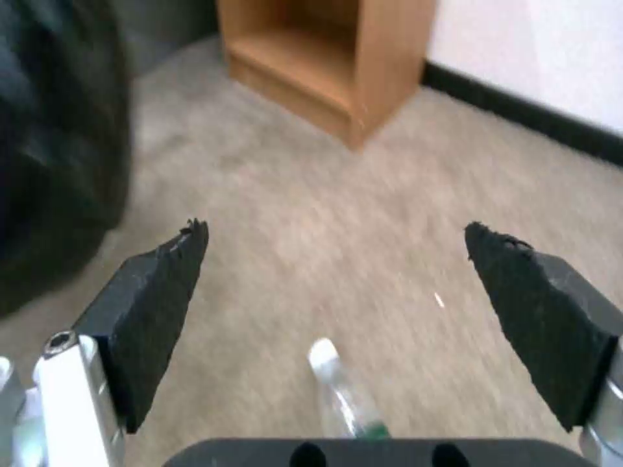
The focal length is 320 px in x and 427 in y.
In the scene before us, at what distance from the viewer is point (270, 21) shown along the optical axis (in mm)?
851

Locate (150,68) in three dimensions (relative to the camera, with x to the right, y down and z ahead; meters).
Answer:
(-0.428, -0.331, 0.829)

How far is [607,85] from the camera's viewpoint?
0.610m

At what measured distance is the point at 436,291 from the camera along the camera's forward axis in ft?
1.491

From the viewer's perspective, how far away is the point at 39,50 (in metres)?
0.172

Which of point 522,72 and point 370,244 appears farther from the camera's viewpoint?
point 522,72

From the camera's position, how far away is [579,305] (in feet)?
0.251

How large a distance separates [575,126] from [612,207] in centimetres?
16.0

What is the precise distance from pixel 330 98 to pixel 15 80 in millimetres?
530

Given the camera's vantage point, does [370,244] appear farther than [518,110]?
No

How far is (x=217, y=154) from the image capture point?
0.628m

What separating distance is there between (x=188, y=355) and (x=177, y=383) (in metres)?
0.028

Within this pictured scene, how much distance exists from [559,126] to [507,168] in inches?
6.59

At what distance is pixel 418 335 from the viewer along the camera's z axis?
0.414 meters

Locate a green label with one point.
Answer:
[376, 431]

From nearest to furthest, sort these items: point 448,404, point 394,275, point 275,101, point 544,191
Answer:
point 448,404 < point 394,275 < point 544,191 < point 275,101

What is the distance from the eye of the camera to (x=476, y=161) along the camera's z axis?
0.648 meters

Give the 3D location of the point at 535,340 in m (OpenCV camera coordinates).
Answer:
(0.064, 0.023, 0.090)
